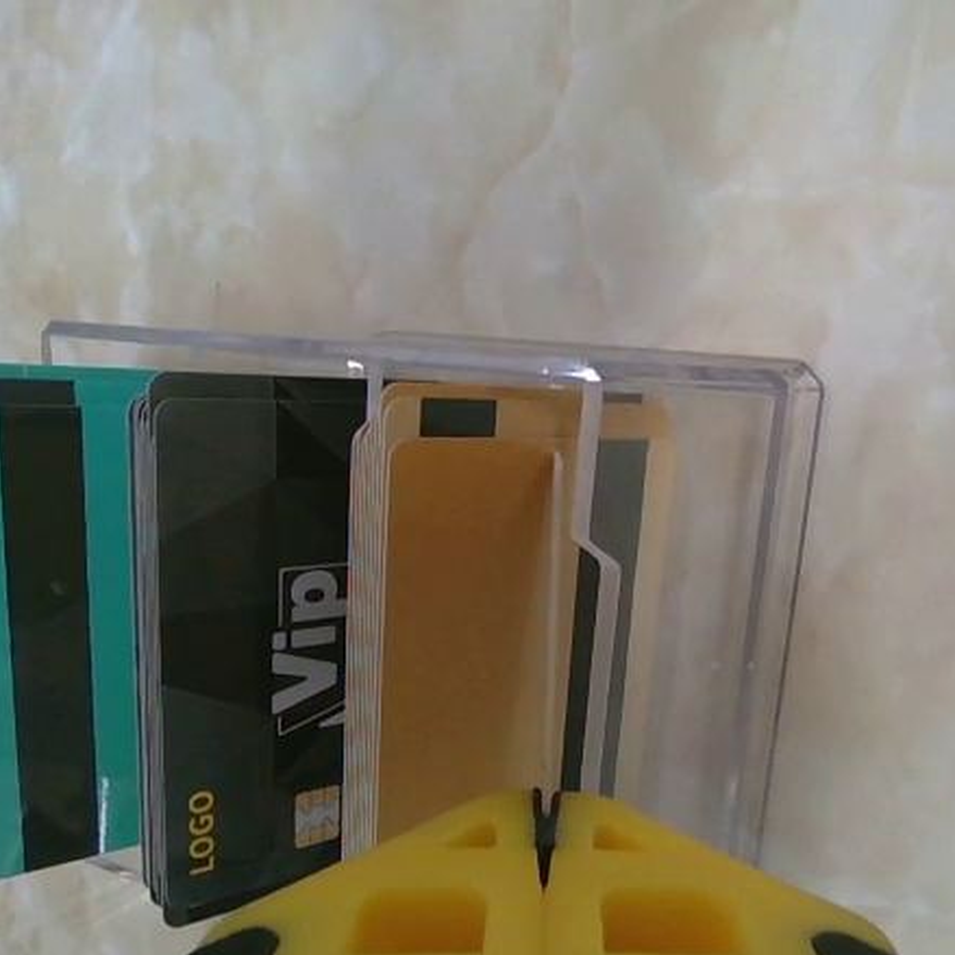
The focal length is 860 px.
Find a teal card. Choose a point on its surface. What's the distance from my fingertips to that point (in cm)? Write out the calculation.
Where the fingertips would meet: pixel (547, 841), depth ≈ 9.4 cm
Teal card: pixel (44, 631), depth ≈ 14.8 cm
Ahead = object depth − fingertip depth = 14.8 − 9.4 = 5.4 cm
Right of the fingertips ≈ -8.7 cm
Down from the fingertips ≈ -1.6 cm
Total distance = √(ahead² + right² + down²) = √(5.4² + (-8.7)² + (-1.6)²) = 10.4 cm
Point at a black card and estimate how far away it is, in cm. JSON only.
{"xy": [240, 655], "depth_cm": 14.0}
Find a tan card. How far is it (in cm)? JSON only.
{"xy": [457, 631], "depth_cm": 12.8}
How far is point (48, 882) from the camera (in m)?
0.31
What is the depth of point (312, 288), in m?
0.20
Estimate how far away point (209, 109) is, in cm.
20.8
